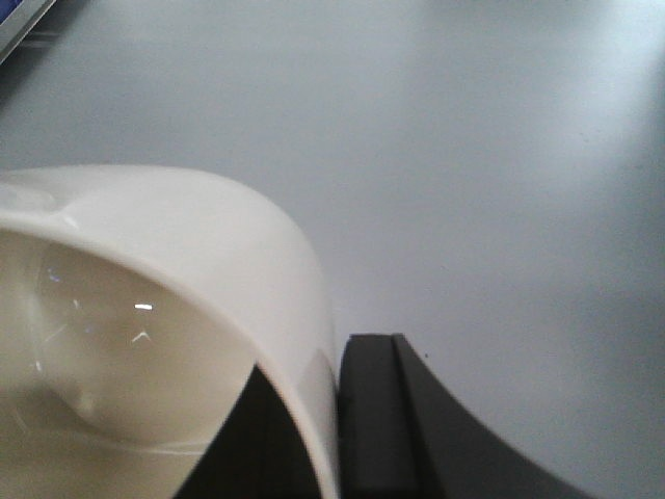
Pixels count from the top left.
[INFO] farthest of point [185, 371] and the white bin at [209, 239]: point [185, 371]
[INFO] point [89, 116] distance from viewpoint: 1.8m
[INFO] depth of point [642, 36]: 1.7m
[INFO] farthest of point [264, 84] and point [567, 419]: point [264, 84]
